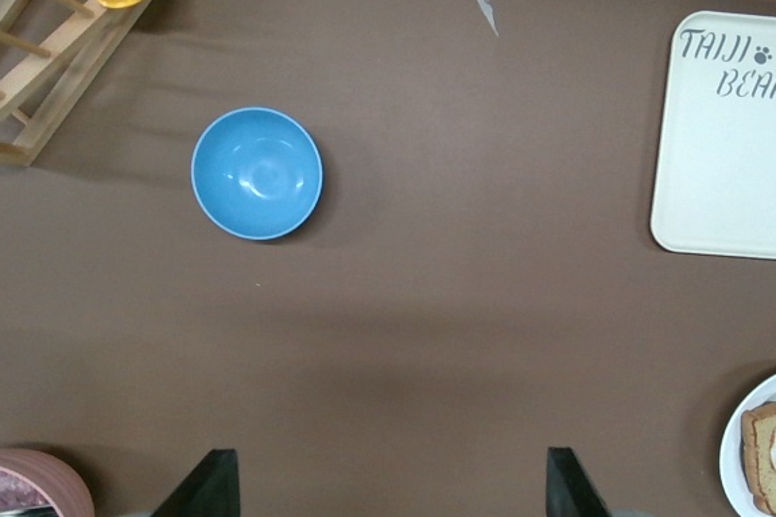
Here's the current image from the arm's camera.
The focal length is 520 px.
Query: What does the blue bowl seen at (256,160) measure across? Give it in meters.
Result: 0.135
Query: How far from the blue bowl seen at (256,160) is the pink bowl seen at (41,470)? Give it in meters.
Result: 0.403
